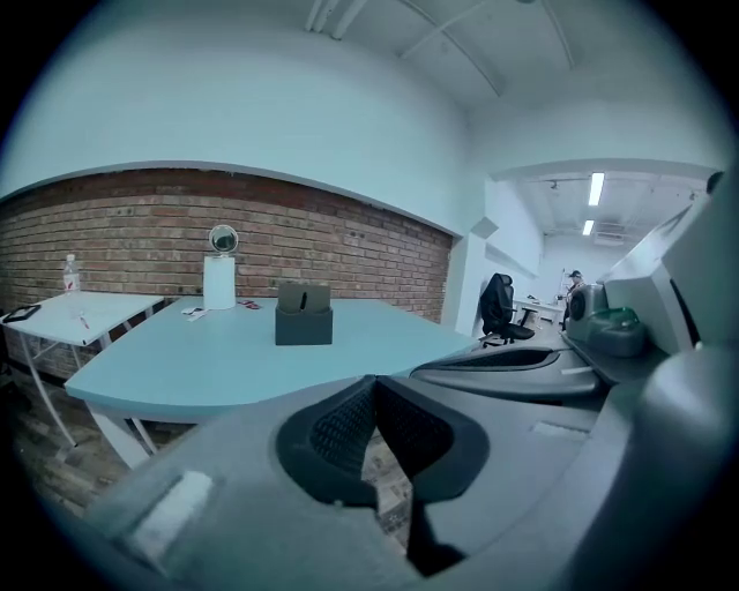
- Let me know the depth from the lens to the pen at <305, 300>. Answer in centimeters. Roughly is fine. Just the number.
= 44
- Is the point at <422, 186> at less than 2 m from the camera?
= Yes.
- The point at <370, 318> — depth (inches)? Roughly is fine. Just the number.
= 30
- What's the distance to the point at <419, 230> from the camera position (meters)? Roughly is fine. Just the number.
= 1.36
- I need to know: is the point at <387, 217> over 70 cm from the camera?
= Yes.
